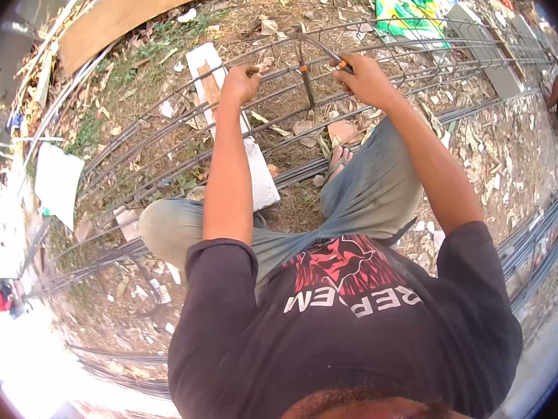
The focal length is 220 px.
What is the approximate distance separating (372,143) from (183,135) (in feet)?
2.281

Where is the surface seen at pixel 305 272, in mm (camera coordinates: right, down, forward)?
(40, 94, 310)

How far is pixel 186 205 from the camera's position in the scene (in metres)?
0.373

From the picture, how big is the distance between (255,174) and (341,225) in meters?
0.256

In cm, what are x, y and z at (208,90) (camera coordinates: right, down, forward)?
(-18.8, -31.8, 49.0)

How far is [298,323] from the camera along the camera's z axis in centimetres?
20.4

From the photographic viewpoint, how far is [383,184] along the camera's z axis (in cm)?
37.8

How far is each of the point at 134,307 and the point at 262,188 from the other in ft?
3.196

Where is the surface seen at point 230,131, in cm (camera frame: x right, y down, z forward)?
(-8.6, -14.0, 35.9)

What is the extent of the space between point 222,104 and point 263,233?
281 mm

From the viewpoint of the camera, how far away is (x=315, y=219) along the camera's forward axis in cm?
77.5

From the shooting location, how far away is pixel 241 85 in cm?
36.4

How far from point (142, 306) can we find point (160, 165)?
721mm

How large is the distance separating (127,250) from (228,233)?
825 millimetres

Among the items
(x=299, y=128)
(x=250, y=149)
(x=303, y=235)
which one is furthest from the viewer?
(x=299, y=128)

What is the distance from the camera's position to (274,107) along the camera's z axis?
2.395 ft

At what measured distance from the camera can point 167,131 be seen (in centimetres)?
49.3

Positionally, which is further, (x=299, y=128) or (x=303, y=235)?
(x=299, y=128)

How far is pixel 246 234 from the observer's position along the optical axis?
1.165 feet

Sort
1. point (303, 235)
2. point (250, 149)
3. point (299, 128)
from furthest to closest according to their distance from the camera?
point (299, 128) → point (250, 149) → point (303, 235)

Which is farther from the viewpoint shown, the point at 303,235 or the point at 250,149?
the point at 250,149

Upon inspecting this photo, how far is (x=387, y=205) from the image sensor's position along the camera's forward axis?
38.6 cm
